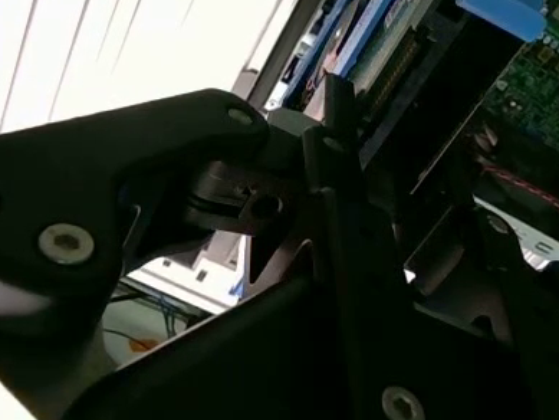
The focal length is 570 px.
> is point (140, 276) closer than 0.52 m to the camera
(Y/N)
N
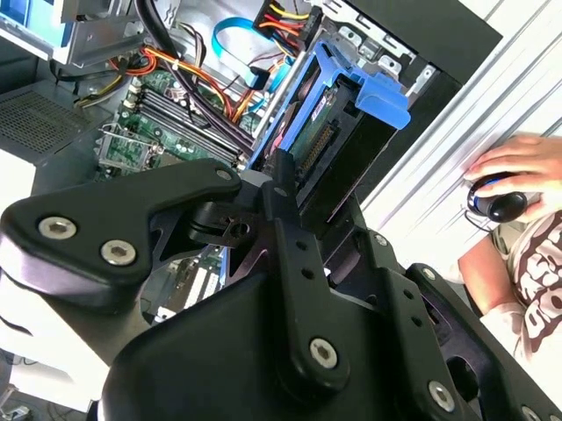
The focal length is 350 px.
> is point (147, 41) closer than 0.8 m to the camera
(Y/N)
Y
